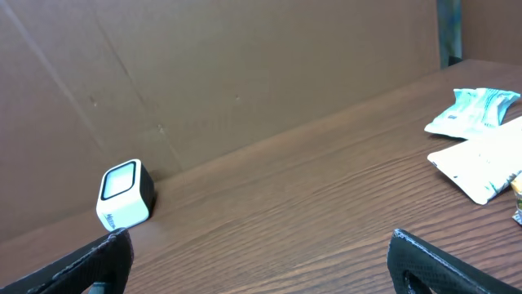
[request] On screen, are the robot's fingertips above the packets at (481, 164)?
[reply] no
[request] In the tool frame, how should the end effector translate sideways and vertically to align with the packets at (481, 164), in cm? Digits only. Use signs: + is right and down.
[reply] 24.9, 7.0
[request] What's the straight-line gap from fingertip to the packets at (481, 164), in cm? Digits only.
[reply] 32.1
